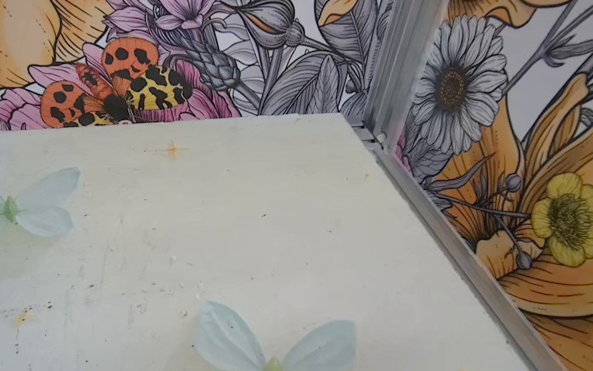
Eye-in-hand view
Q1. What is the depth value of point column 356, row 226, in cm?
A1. 32.6 cm

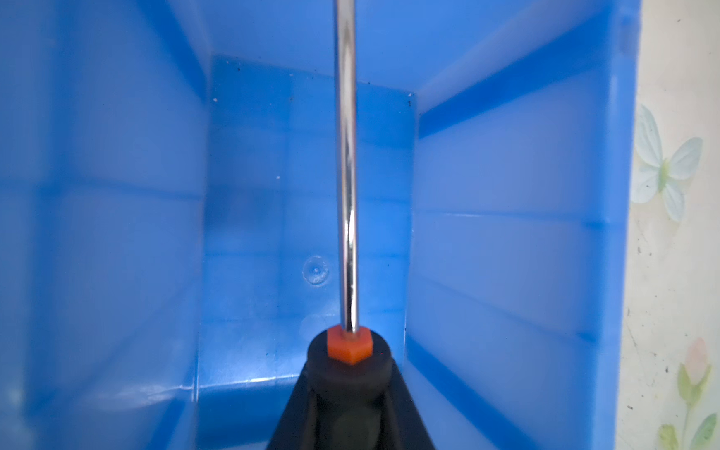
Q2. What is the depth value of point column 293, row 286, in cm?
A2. 16.6 cm

